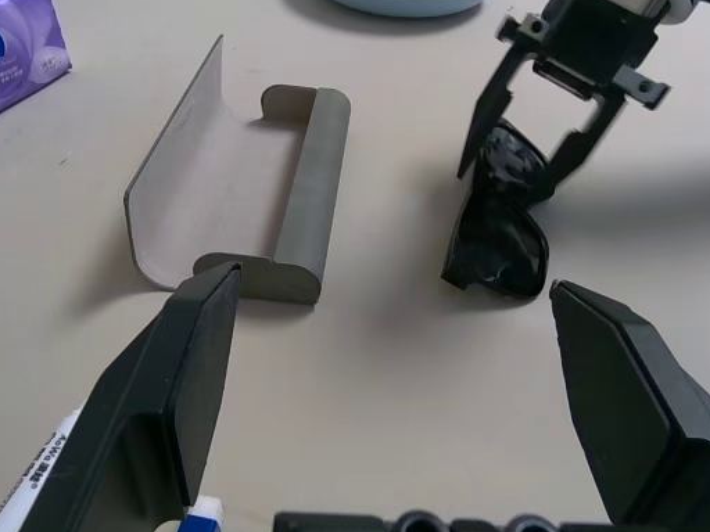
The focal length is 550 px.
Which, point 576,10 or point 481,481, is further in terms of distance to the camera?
point 576,10

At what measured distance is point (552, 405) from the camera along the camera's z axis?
23.2 centimetres

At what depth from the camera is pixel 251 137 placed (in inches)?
13.60

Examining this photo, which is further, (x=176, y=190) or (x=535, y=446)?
(x=176, y=190)

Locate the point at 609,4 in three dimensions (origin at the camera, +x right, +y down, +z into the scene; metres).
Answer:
(0.117, -0.120, 0.249)

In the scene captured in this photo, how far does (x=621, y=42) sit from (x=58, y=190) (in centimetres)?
30.0

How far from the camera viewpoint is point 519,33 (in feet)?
0.908

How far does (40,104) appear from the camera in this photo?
0.354 meters

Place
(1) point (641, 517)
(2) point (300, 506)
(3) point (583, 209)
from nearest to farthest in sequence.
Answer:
1. (1) point (641, 517)
2. (2) point (300, 506)
3. (3) point (583, 209)

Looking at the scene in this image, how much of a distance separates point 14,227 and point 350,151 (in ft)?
0.632

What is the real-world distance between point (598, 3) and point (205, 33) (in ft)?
1.018

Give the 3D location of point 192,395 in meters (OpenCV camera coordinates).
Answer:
(-0.027, 0.021, 0.088)

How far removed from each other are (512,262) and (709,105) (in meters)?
0.273

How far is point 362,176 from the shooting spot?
0.328 m

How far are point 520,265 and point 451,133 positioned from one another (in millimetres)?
132

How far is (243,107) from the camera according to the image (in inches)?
14.62

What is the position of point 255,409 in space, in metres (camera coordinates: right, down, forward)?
(-0.040, 0.058, 0.220)

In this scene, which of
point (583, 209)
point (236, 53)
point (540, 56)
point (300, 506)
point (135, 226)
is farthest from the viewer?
point (236, 53)

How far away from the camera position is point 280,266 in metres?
0.239

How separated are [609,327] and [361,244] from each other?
19.7cm

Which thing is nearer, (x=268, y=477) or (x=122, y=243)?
(x=268, y=477)

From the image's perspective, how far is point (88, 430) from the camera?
73mm

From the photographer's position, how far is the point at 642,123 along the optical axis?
39.3 cm
